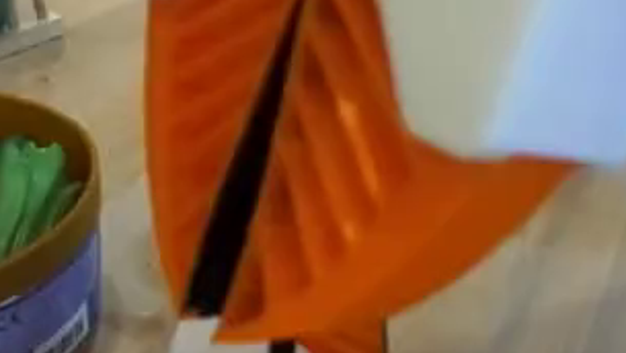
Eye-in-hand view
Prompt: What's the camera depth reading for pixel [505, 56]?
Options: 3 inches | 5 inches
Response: 3 inches

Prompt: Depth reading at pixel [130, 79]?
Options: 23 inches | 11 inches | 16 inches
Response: 23 inches

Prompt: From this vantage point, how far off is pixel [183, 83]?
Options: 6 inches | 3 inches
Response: 6 inches

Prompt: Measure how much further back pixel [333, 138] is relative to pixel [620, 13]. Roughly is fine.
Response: 1 inch

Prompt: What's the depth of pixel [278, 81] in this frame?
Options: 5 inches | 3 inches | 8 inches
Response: 5 inches

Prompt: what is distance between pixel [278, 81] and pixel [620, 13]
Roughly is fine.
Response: 2 inches

